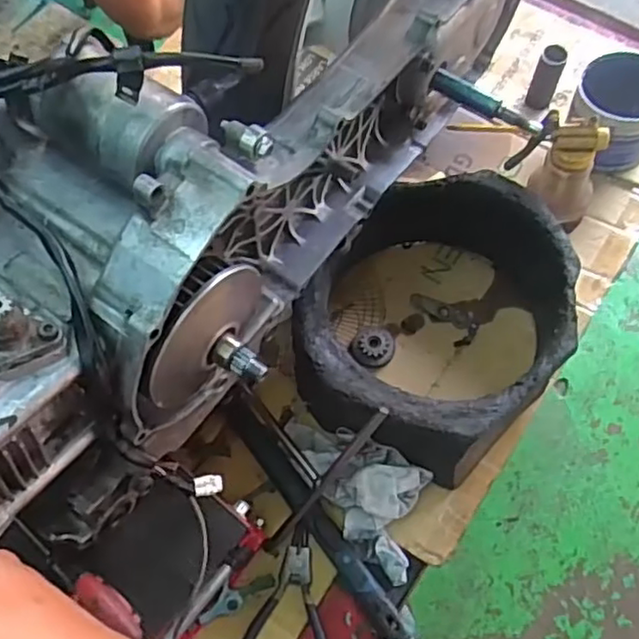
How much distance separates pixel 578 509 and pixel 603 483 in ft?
0.26

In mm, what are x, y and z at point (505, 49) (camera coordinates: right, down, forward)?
(248, -361, 878)

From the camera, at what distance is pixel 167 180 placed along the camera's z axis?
35.2cm

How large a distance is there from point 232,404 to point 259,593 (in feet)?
0.58

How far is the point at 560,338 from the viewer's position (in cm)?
58.2

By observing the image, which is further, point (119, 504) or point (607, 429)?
point (607, 429)

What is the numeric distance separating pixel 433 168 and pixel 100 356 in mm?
547

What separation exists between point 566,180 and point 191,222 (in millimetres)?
502

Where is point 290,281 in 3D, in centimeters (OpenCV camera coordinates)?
(-2.2, -3.0, 51.1)

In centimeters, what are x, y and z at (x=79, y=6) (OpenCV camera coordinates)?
(-70.8, -92.3, 193.8)

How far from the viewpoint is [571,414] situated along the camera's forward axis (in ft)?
4.48

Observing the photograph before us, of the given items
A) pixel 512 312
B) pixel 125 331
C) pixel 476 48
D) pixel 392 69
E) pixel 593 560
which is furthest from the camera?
pixel 593 560

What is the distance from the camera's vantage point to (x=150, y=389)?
379mm

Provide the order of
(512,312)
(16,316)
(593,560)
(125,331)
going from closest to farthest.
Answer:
(16,316), (125,331), (512,312), (593,560)

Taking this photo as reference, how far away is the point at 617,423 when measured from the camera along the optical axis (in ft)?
4.39

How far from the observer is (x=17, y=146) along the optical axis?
392mm

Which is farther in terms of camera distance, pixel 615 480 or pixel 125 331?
pixel 615 480

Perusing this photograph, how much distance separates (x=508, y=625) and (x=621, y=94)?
0.94 m

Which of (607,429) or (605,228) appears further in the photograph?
(607,429)

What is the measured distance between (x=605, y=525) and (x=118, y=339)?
118.5cm

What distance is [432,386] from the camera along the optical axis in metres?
0.69

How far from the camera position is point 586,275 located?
0.73m

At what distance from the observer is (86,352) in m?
0.35
